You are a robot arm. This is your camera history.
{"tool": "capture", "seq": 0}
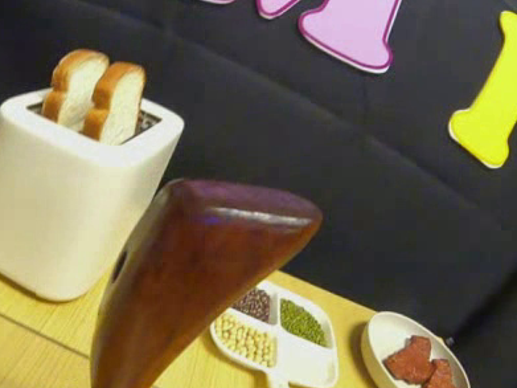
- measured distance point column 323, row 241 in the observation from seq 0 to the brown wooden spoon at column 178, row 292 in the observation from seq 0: 0.63 m.
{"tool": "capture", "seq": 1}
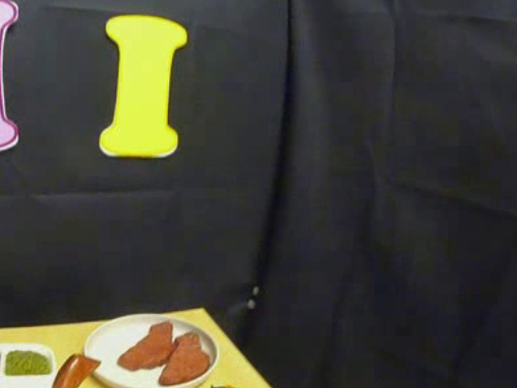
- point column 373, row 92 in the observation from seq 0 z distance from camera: 0.61 m.
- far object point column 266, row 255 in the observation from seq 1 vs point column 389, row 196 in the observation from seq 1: Point column 266, row 255 in the observation from seq 1.
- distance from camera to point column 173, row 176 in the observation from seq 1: 0.81 m.
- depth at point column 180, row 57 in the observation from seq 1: 0.77 m.
